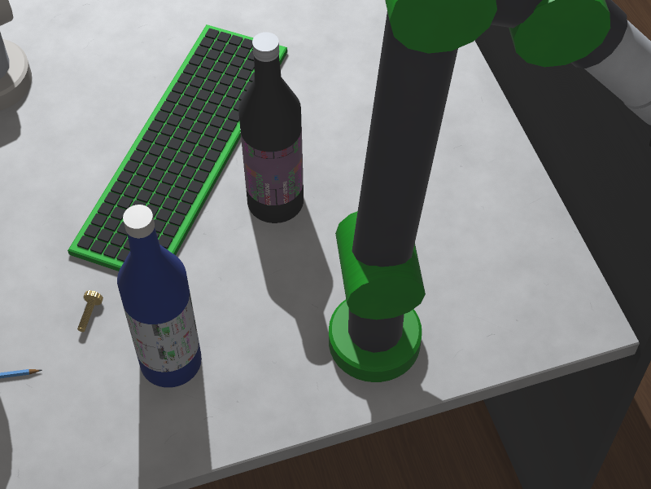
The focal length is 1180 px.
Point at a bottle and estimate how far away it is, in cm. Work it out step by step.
Position in the image: (158, 305)
Edges: (123, 304), (188, 287)
Size in pixels = √((188 - 123)² + (304 - 287)²) = 67 px
Physical size ≈ 7.3 cm
Depth = focal length · physical size / size in pixels = 1180 · 7.3 / 67 = 128.6 cm
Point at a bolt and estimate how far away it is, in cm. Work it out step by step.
Position in the image: (91, 301)
Edges: (77, 329), (96, 292)
Size in pixels = √((96 - 77)² + (329 - 292)²) = 42 px
Physical size ≈ 5.3 cm
Depth = focal length · physical size / size in pixels = 1180 · 5.3 / 42 = 148.9 cm
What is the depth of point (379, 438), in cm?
216.8
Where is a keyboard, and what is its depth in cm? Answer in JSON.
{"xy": [176, 150], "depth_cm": 161.0}
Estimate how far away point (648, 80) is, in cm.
109.9
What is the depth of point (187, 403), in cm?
140.9
